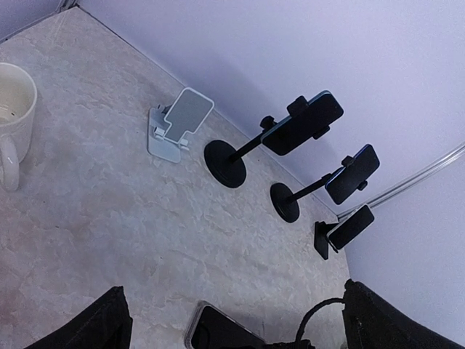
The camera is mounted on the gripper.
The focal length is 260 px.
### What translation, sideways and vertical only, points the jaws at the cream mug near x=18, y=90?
Left: 247 mm, up: 82 mm

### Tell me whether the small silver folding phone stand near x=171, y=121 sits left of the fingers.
Yes

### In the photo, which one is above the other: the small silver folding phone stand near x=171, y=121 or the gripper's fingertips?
The small silver folding phone stand near x=171, y=121

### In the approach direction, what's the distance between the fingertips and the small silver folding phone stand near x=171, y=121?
About 340 mm

